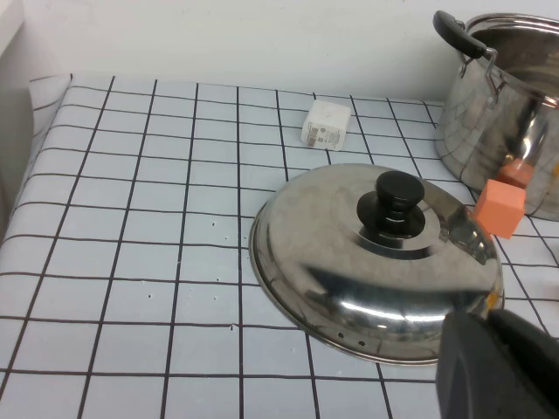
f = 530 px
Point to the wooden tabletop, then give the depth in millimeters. This photo doesn't show any wooden tabletop.
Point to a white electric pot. I can't see the white electric pot here.
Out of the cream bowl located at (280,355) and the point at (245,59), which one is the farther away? I don't see the cream bowl anywhere in the frame.
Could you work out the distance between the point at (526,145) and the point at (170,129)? Roughly 375 millimetres in a straight line.
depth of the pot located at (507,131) About 524 millimetres.
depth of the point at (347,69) Estimated at 706 millimetres.
